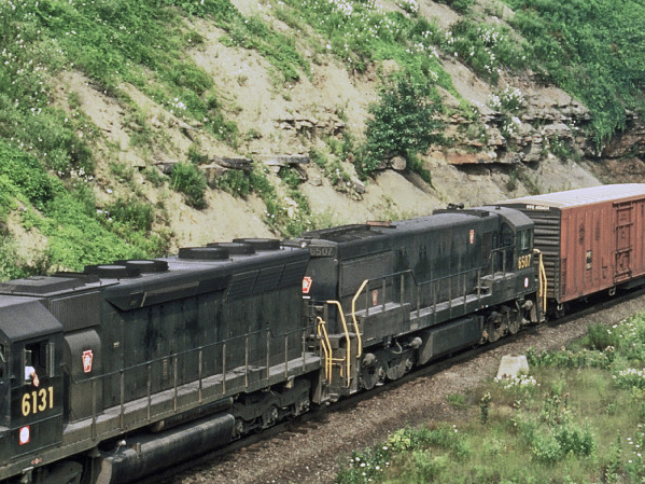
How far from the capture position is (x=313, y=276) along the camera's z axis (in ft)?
69.3

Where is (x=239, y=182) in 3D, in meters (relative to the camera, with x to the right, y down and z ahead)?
(-2.55, -1.82, 32.85)

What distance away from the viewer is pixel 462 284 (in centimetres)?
2622

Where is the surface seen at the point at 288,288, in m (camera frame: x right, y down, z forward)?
(-0.66, 0.88, 20.29)

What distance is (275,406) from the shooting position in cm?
2009

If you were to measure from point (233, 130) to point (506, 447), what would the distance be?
739 inches

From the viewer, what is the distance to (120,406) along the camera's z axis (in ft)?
52.1

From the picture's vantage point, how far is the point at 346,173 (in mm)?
37398

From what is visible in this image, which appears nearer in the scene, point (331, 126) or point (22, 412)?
point (22, 412)

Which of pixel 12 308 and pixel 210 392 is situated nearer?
pixel 12 308

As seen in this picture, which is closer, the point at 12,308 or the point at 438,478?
the point at 12,308

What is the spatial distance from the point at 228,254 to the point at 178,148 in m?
14.3

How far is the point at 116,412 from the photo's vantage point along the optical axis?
1575cm

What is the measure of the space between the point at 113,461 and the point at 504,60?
122 ft

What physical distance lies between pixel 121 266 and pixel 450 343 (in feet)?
35.8

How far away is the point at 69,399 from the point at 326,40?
29.3 metres

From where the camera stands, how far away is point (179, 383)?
17.3 metres

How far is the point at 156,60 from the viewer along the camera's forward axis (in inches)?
1389

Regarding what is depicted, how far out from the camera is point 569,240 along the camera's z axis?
30060 millimetres

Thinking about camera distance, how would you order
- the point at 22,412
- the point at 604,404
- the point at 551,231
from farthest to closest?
the point at 551,231 → the point at 604,404 → the point at 22,412

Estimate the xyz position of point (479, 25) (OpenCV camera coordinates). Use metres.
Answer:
(7.30, -10.05, 50.10)

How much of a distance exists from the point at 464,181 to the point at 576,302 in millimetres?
9234

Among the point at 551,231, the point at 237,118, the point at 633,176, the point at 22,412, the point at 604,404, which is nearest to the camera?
the point at 22,412
